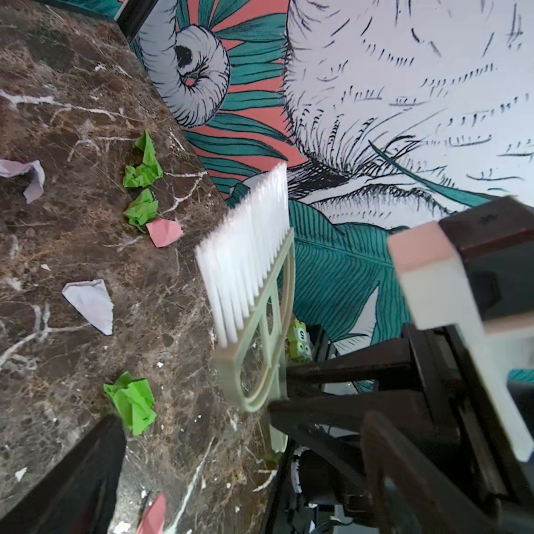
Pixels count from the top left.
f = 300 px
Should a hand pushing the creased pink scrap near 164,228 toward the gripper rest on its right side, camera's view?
no
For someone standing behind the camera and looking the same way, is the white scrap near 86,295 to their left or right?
left
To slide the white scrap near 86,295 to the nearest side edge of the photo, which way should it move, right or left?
left
